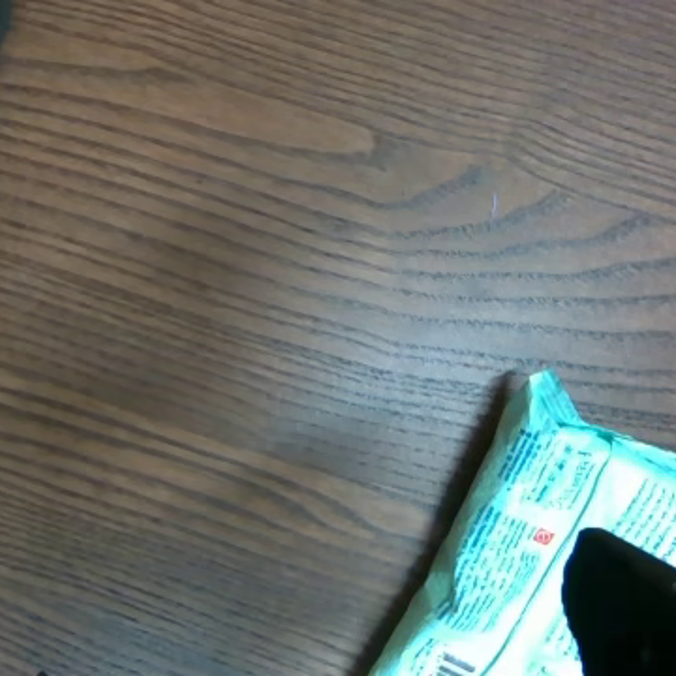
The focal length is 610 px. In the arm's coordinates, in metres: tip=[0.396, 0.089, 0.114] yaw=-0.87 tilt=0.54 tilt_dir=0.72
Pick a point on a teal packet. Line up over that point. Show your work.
Teal packet: pixel (573, 477)
Going straight down, the gripper lands at: (270, 464)
Offset right in the image: about 0.092 m
Offset up in the image: about 0.000 m
Image right, in the arm's axes = (cos(yaw), sin(yaw)) = (cos(-0.87), sin(-0.87)) = (0.645, -0.764)
Image up, in the arm's axes = (-sin(yaw), cos(yaw)) = (0.764, 0.645)
Move = offset right * image right + offset up * image up = 0.092 * (0.645, -0.764) + 0.000 * (0.764, 0.645) = (0.059, -0.070) m
Goal = tip + move = (0.396, 0.089) + (0.059, -0.070) = (0.455, 0.019) m
Distance to move = sqrt(0.059^2 + (-0.070)^2) = 0.092 m
Lined up before moving (within 0.02 m)? 0.092 >= 0.02, so no
